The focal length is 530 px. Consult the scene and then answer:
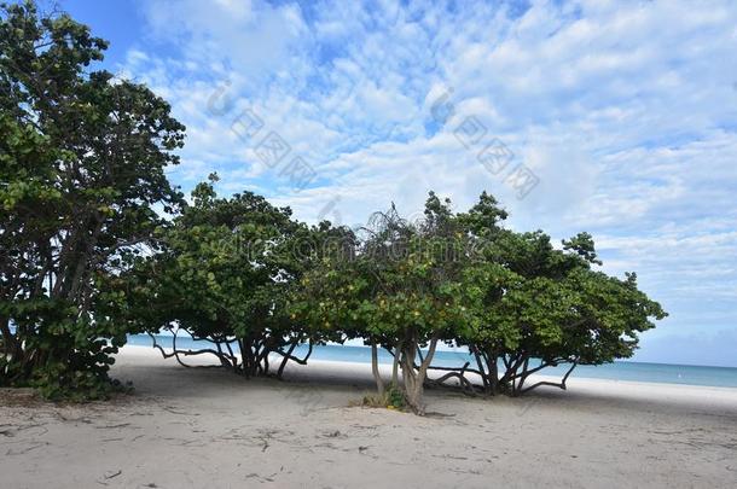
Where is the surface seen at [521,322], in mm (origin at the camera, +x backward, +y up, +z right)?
(-13133, -1939, 3773)

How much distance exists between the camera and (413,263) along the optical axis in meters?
9.07

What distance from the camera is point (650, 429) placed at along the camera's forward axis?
1066 cm

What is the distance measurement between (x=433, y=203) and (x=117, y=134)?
27.2ft

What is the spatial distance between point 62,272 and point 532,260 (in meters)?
11.1

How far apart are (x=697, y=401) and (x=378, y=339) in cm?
1436

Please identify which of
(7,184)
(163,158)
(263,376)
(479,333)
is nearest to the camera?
(7,184)

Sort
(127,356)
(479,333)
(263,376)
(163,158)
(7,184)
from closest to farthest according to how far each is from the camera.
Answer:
(7,184) < (163,158) < (479,333) < (263,376) < (127,356)

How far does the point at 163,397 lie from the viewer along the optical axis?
10.6m

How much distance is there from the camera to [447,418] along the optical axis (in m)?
10.1

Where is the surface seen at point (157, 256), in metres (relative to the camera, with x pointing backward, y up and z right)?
(-9.98, -0.23, -3.95)

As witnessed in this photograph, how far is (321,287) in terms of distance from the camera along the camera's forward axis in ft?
32.5

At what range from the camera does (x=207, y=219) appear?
13.8 meters

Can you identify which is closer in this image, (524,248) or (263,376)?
(524,248)

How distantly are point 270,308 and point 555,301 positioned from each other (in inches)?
272

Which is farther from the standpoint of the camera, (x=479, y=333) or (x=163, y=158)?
(x=479, y=333)

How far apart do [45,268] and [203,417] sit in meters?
4.16

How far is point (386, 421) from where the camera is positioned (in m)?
8.40

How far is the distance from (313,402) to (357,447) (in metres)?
5.17

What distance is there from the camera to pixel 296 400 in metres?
11.9

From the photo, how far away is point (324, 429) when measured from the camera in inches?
305

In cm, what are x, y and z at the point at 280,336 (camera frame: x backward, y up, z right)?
(-1530, -264, -252)
